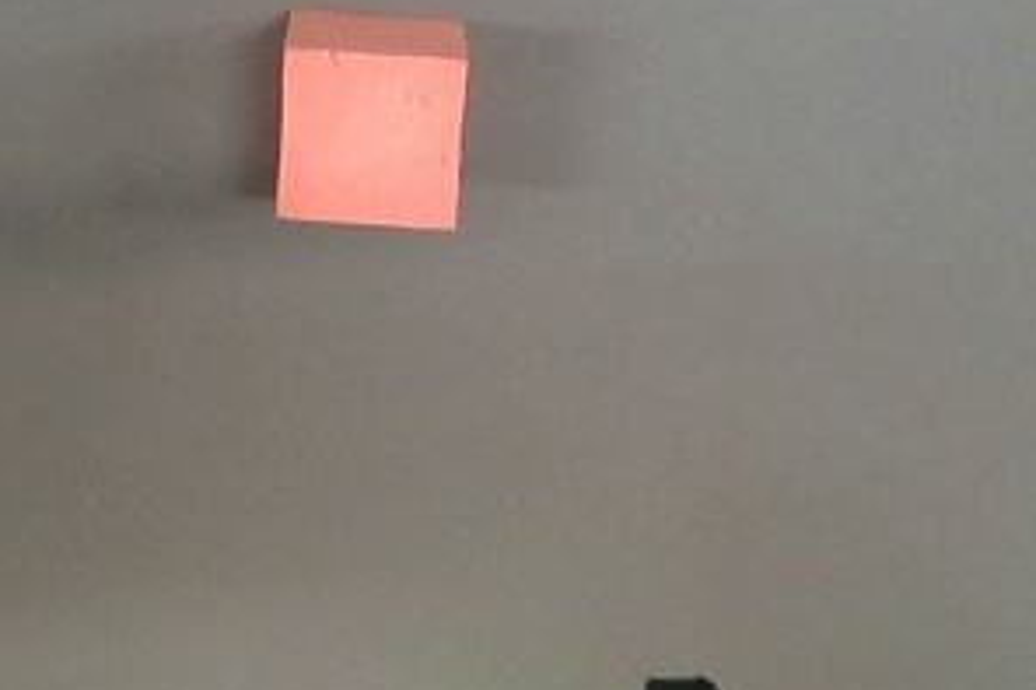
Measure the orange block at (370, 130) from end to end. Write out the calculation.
Real size ≈ 7.1 cm
Edges: (365, 221), (378, 19)
Size in the image = √((378 - 365)² + (221 - 19)²) = 202 px
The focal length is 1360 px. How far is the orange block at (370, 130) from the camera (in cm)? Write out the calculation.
Distance = focal length · real size / size in the image = 1360 · 7.1 / 202 = 47.8 cm
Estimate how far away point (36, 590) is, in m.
0.600
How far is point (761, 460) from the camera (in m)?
0.563
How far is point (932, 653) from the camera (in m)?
0.600
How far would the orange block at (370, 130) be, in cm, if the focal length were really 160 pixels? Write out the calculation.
Distance = focal length · real size / size in the image = 160 · 7.1 / 202 = 5.6 cm
